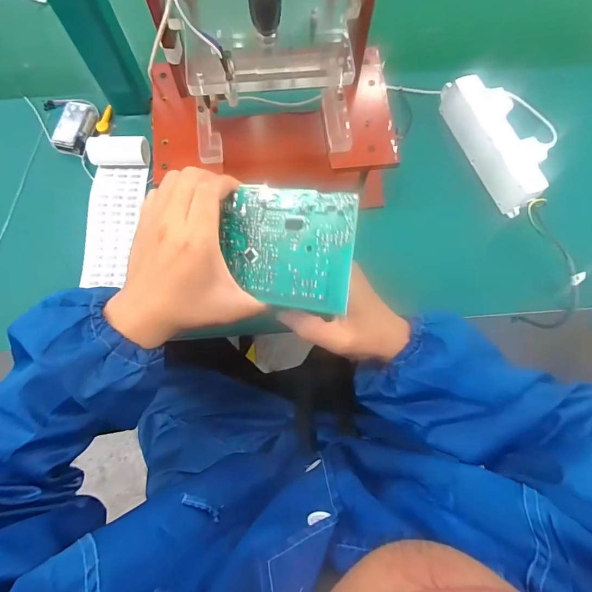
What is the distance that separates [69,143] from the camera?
0.501 meters

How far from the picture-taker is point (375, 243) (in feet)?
1.782

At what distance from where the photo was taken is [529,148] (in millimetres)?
464

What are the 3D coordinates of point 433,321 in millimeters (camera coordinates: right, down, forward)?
(134, 25, 380)

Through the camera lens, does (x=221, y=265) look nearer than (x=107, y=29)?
Yes

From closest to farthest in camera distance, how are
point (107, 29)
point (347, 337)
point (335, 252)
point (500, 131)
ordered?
1. point (335, 252)
2. point (347, 337)
3. point (107, 29)
4. point (500, 131)

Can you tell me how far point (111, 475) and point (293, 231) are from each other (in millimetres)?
1091

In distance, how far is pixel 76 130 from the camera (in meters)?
0.505

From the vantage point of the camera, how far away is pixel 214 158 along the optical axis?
0.386 metres

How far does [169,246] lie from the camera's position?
289 mm

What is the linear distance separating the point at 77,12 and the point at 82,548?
474 millimetres

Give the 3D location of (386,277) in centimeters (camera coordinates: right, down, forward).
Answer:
(12.8, -2.6, 54.6)

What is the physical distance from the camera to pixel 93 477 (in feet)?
3.536

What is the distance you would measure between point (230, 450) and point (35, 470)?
0.840 ft

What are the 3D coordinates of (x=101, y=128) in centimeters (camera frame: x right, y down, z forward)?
(-25.6, -22.1, 51.2)

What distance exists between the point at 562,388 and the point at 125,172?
540mm

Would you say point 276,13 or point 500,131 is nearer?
point 276,13

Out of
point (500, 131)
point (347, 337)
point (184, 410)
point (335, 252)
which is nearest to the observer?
point (335, 252)

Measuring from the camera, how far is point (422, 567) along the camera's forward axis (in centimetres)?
9.0

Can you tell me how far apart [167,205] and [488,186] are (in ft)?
1.296

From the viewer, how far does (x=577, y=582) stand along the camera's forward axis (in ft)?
0.754

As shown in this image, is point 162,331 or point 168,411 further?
point 168,411

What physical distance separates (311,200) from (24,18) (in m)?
0.756
